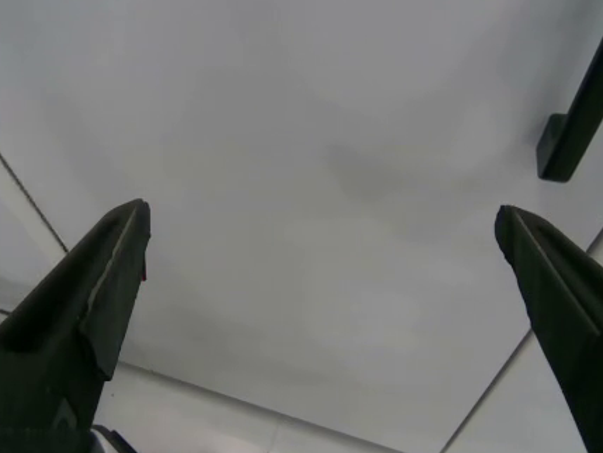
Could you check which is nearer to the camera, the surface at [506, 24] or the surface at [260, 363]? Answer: surface at [506, 24]
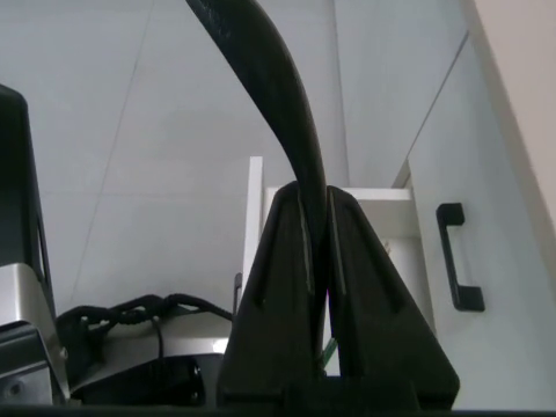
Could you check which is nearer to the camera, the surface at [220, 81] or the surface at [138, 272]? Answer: surface at [138, 272]
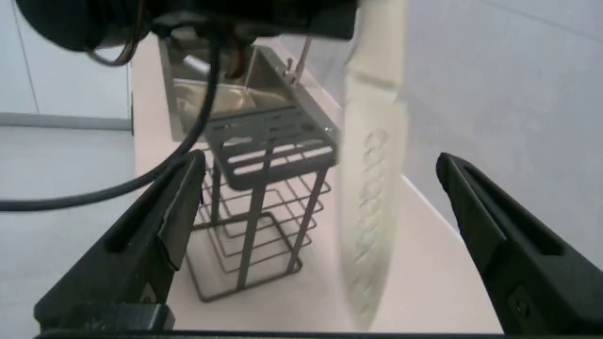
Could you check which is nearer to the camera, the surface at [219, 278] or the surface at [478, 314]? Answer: surface at [219, 278]
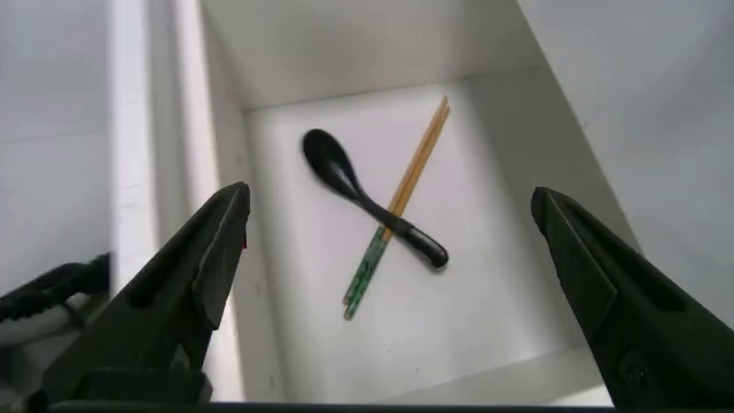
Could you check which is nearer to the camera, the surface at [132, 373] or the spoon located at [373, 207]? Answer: surface at [132, 373]
